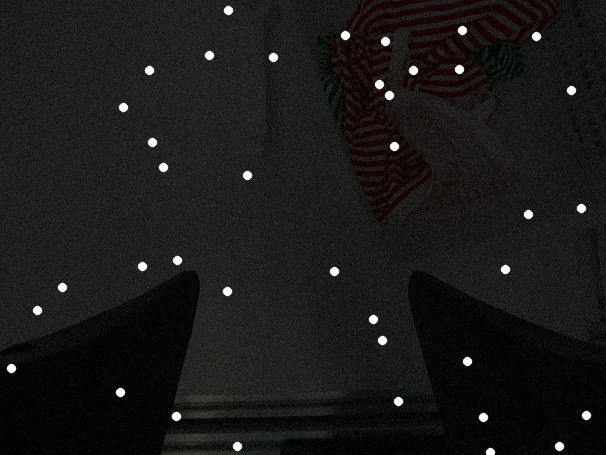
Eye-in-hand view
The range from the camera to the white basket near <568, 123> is 37.0 centimeters.
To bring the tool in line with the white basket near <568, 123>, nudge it right.
